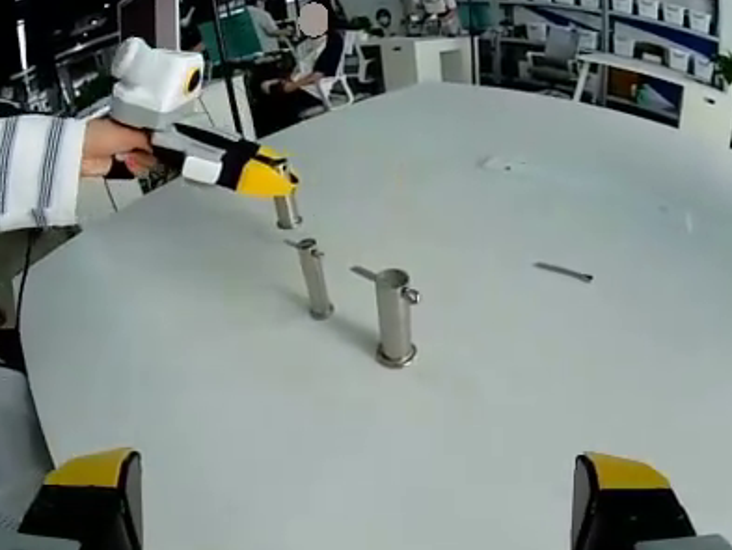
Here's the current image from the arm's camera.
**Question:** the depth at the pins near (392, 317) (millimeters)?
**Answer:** about 238 millimeters

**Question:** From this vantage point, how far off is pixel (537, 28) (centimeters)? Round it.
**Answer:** about 426 centimeters

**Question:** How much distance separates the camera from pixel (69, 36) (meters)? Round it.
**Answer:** about 3.41 meters

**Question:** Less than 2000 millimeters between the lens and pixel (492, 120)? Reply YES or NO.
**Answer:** YES

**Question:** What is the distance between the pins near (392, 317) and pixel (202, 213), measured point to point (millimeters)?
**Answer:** about 364 millimeters

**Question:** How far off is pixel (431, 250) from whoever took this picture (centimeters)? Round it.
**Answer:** about 37 centimeters

